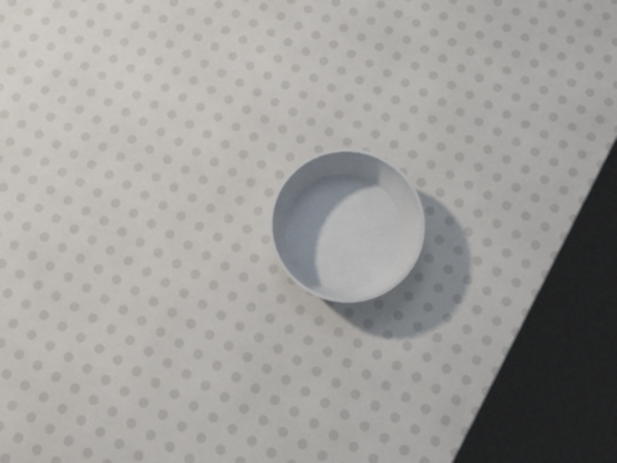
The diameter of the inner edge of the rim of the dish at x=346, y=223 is 10.5cm.
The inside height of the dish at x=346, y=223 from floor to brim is 3.4cm.
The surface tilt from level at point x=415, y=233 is 80°.
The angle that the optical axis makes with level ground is 81°.
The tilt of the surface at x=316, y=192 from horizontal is 0°.
